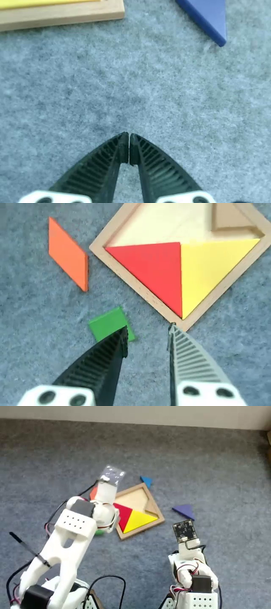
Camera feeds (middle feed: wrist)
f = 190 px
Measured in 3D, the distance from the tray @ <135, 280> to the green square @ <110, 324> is 49 mm.
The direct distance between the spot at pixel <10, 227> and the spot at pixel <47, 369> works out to 150 mm.
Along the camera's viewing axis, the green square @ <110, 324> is 186 mm out.
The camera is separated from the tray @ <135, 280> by 180 mm.
